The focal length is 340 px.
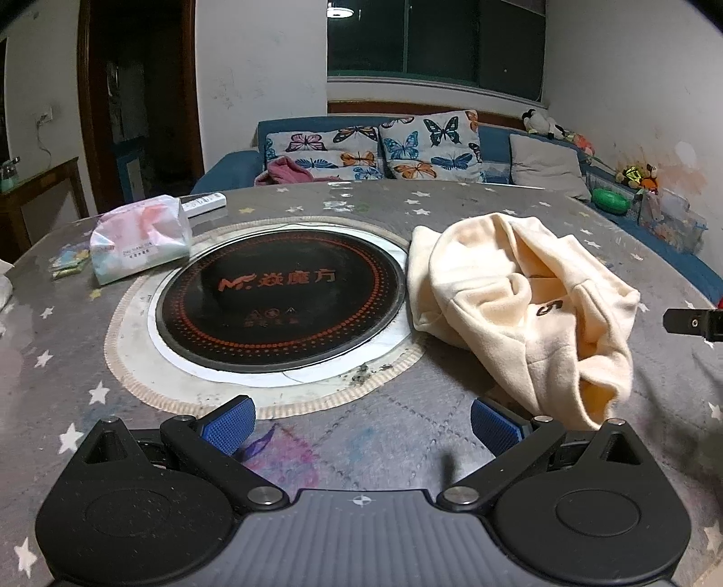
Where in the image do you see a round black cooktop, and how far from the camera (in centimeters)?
[280,300], 28.1 centimeters

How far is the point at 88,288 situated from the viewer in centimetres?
29.0

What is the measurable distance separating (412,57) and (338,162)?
146.6 cm

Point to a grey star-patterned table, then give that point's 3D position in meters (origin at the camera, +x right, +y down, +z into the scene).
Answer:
[362,420], at (-0.001, 0.057, 0.182)

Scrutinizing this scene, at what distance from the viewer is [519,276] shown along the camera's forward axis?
222 mm

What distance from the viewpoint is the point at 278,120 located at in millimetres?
1592

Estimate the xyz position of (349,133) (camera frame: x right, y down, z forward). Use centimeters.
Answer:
(-7.7, -99.4, 161.3)

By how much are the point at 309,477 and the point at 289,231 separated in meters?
0.312

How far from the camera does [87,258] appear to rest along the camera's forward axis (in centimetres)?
33.9

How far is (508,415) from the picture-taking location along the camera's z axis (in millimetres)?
110

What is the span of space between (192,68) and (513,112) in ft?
7.955

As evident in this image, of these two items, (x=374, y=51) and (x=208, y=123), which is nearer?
(x=208, y=123)

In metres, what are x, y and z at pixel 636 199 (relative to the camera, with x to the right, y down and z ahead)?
(1.710, -0.747, 1.478)

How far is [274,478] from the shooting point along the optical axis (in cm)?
15.0

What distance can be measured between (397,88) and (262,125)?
44.00 inches

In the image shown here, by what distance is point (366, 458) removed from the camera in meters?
0.163

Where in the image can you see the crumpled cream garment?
[523,307]

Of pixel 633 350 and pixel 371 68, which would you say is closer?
pixel 633 350

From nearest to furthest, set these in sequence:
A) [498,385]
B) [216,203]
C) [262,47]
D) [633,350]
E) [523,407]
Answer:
[523,407] < [498,385] < [633,350] < [216,203] < [262,47]

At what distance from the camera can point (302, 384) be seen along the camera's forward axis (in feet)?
0.673
